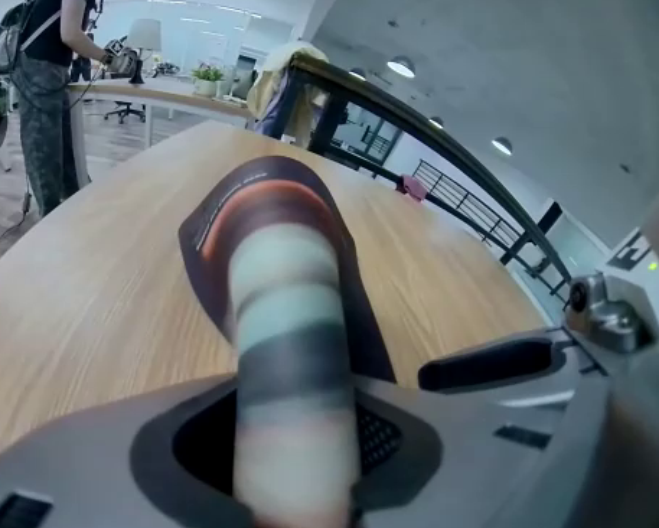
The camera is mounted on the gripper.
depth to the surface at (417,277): 29 centimetres
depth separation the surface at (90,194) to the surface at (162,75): 200 centimetres
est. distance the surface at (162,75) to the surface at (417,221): 433 centimetres
